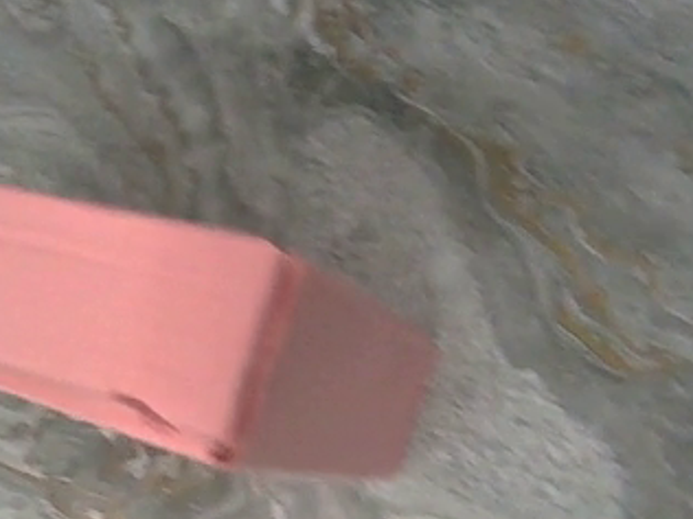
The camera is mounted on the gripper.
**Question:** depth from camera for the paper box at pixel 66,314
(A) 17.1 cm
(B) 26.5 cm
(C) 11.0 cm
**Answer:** (A)

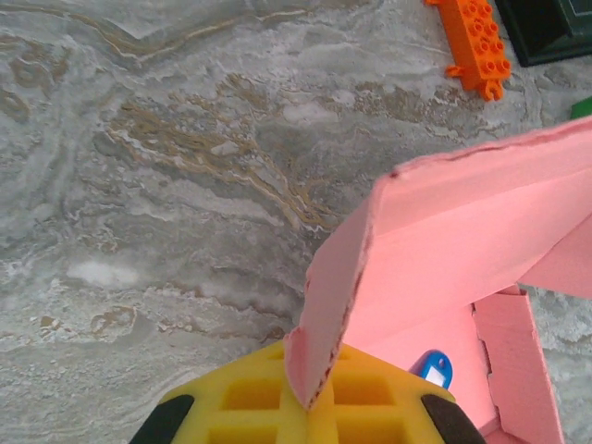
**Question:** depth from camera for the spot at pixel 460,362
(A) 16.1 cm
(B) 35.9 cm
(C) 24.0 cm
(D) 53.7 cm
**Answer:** (C)

